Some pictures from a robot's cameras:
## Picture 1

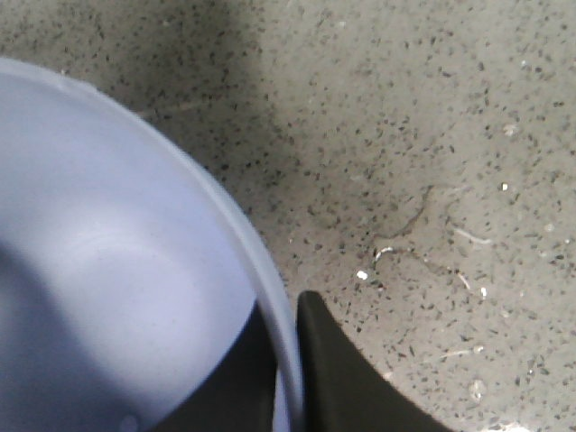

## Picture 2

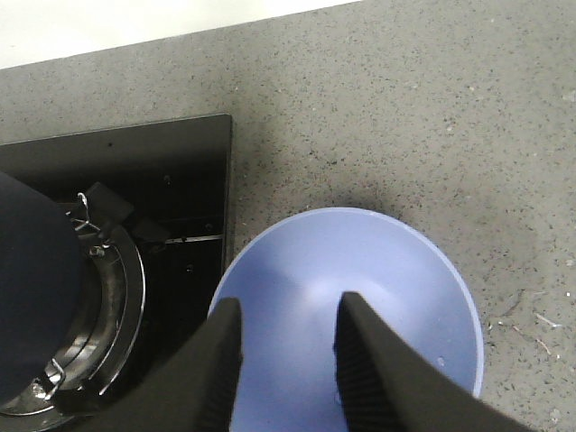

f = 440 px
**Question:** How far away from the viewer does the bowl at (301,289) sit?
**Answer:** 31.2 cm

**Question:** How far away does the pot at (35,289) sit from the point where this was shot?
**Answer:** 25.6 cm

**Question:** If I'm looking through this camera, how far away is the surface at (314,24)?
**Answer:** 42.5 cm

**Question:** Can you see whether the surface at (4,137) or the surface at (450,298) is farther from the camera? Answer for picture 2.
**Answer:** the surface at (4,137)

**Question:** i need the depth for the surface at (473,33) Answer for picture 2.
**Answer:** 37.9 cm

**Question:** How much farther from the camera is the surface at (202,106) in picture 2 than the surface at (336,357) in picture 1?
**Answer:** 33.7 cm

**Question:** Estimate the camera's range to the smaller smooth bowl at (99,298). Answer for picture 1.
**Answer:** 17.3 cm

